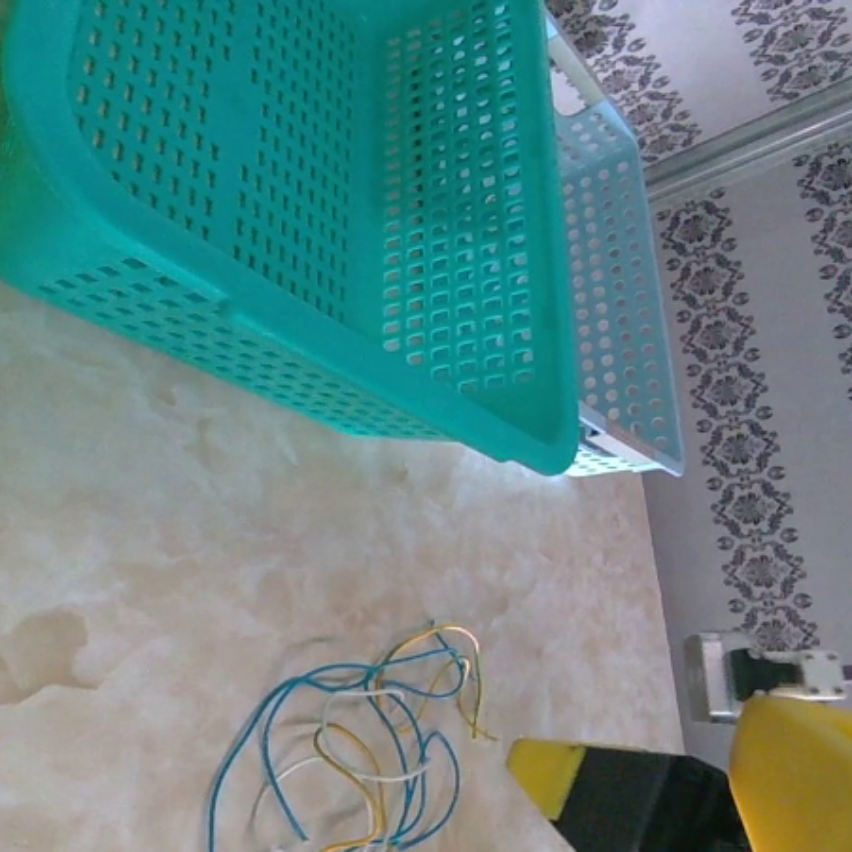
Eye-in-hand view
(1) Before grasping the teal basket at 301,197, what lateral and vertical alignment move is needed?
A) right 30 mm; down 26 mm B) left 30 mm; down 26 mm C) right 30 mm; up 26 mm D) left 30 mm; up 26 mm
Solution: D) left 30 mm; up 26 mm
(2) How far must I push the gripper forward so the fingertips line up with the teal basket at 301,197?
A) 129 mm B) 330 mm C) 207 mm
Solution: B) 330 mm
